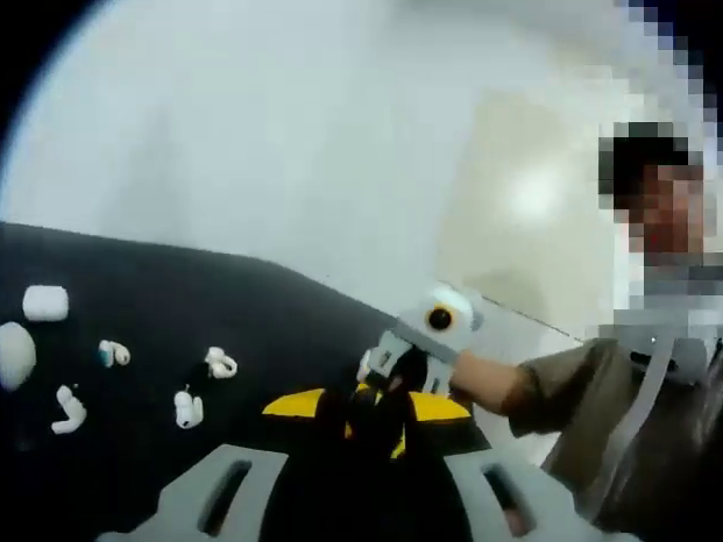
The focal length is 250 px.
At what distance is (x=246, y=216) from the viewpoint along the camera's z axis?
692 millimetres

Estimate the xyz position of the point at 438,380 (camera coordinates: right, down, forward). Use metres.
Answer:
(0.072, 0.104, 0.209)

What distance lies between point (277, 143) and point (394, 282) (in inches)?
22.37

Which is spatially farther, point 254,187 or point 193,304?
point 254,187

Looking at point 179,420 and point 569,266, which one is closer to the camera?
point 179,420

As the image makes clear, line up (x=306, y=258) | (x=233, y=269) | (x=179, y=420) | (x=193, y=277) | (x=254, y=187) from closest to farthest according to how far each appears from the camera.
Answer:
(x=179, y=420)
(x=193, y=277)
(x=233, y=269)
(x=254, y=187)
(x=306, y=258)

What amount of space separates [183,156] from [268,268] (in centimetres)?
40.7

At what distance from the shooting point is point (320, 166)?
0.824m

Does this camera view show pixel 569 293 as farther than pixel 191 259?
Yes

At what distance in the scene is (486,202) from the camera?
2.084 ft

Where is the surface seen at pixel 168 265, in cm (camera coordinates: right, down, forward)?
(-34.7, -1.3, 34.2)

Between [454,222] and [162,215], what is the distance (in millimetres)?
780

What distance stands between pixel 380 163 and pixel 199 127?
1.815 ft

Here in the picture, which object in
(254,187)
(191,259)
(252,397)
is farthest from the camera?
(254,187)

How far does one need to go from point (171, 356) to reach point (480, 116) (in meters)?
0.925

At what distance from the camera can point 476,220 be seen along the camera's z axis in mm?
647

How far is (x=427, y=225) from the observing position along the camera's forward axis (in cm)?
69.7

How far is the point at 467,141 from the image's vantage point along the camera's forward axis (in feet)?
2.121

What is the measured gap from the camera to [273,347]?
0.254 m

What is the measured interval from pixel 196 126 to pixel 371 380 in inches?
25.07

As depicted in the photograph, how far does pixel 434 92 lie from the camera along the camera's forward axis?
0.675 metres

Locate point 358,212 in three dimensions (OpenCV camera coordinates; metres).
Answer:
(-0.012, -0.187, 0.771)

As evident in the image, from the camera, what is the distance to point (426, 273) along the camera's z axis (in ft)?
2.288
